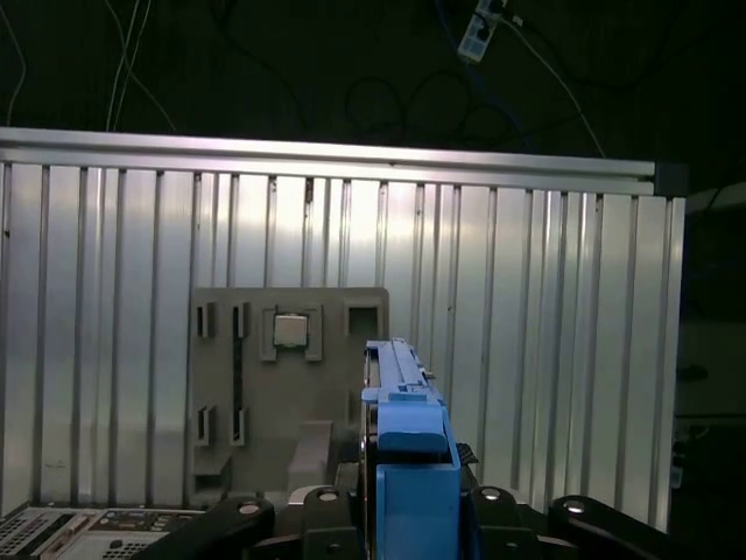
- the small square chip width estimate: 3 centimeters
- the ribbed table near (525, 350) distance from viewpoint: 51 centimeters
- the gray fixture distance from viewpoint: 49 centimeters
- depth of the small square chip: 48 centimeters
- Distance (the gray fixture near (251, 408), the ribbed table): 30 centimeters
